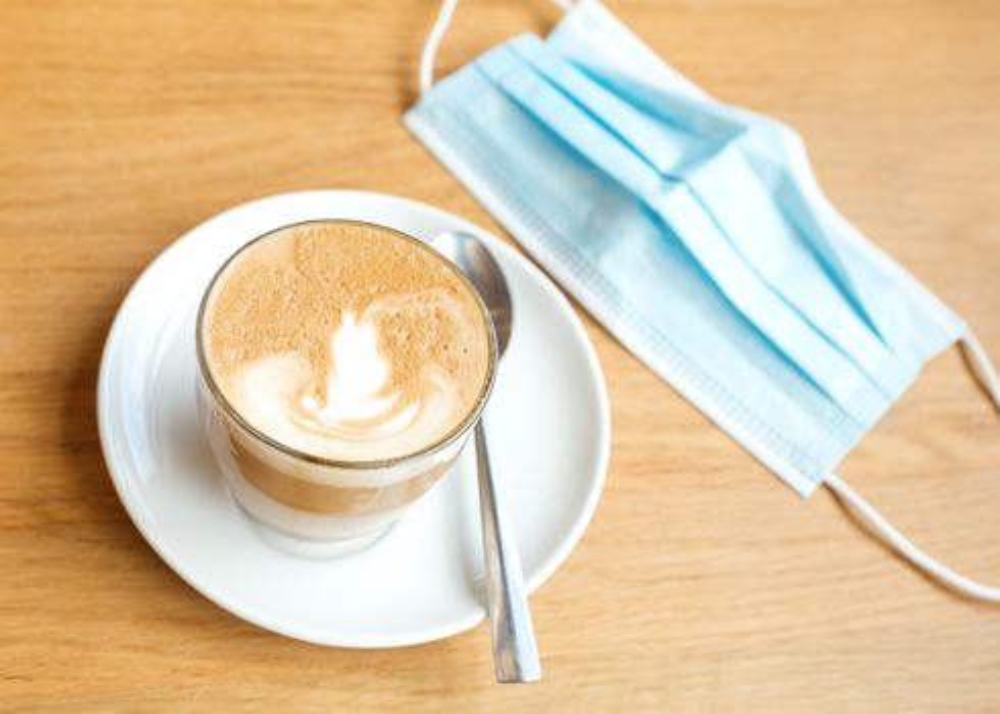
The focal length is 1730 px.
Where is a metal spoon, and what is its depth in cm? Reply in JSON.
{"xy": [492, 515], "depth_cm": 53.4}
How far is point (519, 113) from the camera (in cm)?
67.0
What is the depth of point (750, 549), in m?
0.574
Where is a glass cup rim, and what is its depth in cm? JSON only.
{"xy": [325, 460], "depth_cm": 47.2}
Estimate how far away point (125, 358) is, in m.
0.542
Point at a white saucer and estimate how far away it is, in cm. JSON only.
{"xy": [433, 531], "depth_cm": 53.7}
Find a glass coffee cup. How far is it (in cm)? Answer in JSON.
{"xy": [339, 380], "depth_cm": 50.2}
